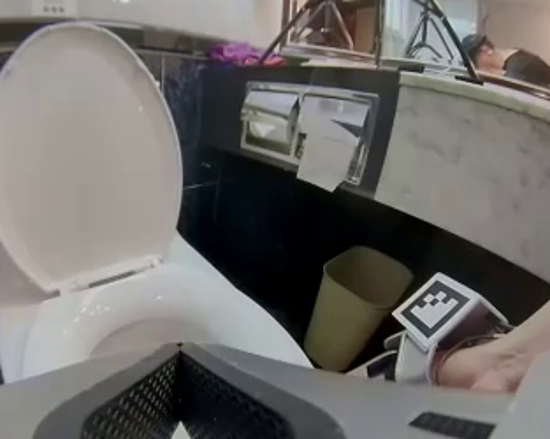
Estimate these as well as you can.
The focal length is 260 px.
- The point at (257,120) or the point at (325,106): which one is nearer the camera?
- the point at (325,106)
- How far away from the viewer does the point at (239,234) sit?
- 113.2 centimeters
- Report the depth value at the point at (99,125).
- 35.6 centimeters
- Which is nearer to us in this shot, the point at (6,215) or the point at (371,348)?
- the point at (6,215)
